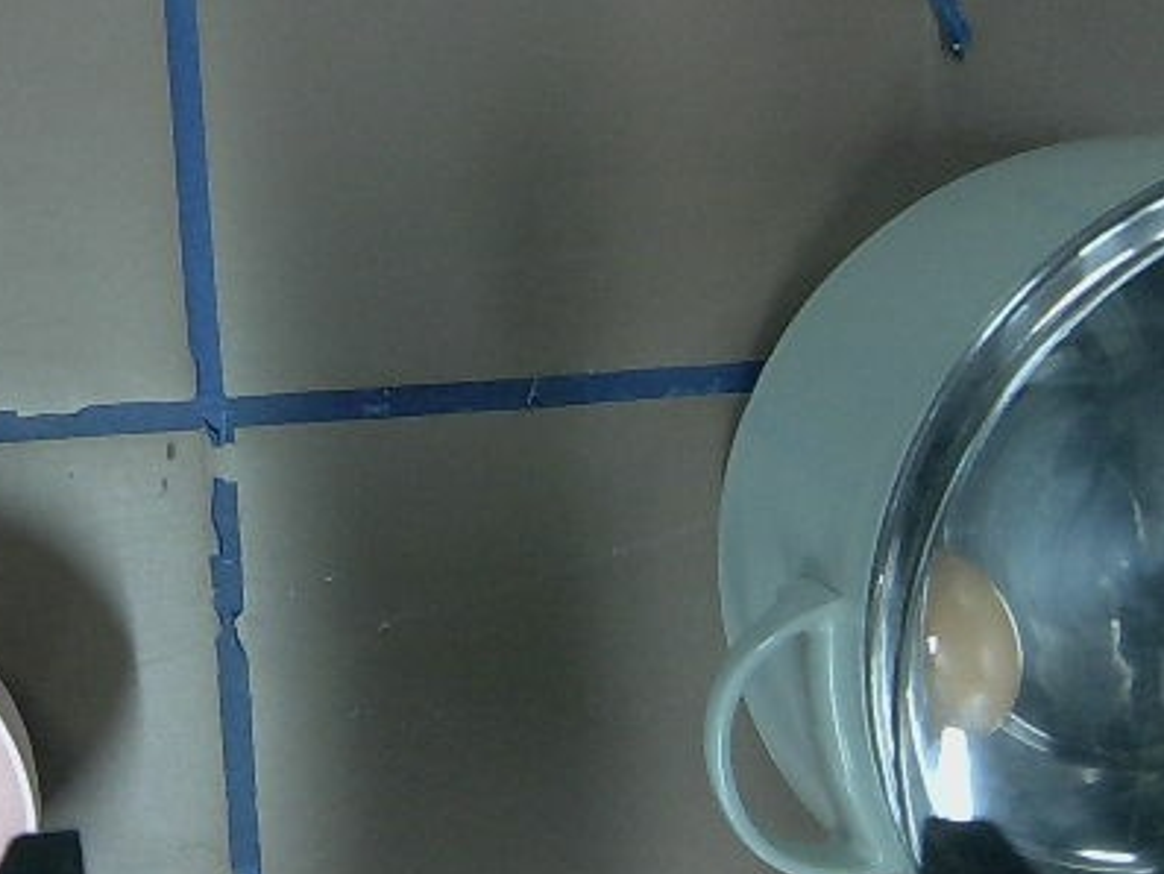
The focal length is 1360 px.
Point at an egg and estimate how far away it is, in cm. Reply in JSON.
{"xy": [974, 646], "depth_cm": 39.5}
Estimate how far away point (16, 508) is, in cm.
44.1
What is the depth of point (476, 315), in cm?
44.1
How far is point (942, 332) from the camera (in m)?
0.331
